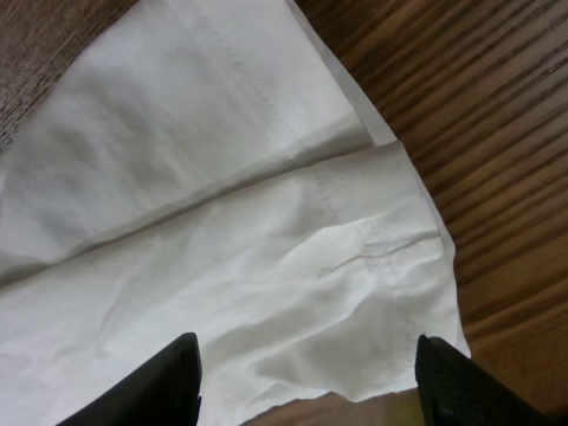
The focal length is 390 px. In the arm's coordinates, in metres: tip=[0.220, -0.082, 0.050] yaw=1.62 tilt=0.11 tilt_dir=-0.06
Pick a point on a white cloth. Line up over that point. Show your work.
White cloth: at (269, 253)
Spot straight below the gripper: (319, 227)
Gap right in the picture ≈ -0.020 m
Gap up in the picture ≈ -0.013 m
Picture right, in the arm's axes = (cos(yaw), sin(yaw)) = (cos(1.62), sin(1.62)) = (-0.049, 0.999)
Picture up, in the arm's axes = (-sin(yaw), cos(yaw)) = (-0.999, -0.049)
Move = gap right × picture right + gap up × picture up = -0.020 × (-0.049, 0.999) + (-0.013) × (-0.999, -0.049) = (0.014, -0.019) m
Target = tip + move = (0.220, -0.082) + (0.014, -0.019) = (0.234, -0.101) m
Length of the move = √(0.014² + (-0.019)²) = 0.024 m
Lined up before the move (within 0.02 m)? 0.024 ≥ 0.02, so no
